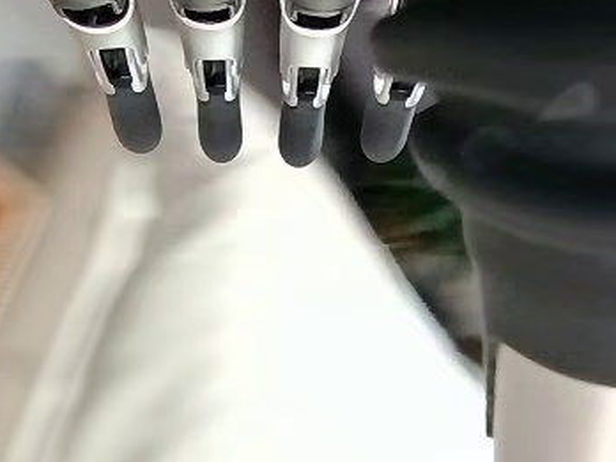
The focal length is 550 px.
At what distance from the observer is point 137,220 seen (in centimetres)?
63.9

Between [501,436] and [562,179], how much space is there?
3.4 centimetres

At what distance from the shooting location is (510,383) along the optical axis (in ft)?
0.218

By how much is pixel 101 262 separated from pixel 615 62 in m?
0.604

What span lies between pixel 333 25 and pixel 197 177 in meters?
0.547

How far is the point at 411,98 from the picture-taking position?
0.485ft

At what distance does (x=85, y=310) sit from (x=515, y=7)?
22.12 inches

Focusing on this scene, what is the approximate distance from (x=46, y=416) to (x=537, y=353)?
19.59 inches

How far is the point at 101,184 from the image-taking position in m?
0.657

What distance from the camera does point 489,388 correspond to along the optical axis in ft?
0.228

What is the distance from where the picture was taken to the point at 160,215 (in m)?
0.637

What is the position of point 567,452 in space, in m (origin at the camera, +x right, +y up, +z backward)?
(0.029, -0.025, -0.064)

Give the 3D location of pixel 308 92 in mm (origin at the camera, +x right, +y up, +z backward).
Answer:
(0, 40, -163)

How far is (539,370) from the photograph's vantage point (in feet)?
0.206

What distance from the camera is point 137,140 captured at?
17.2 cm

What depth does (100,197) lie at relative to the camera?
0.644 metres

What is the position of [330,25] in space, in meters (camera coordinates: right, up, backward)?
(0.005, 0.050, -0.139)
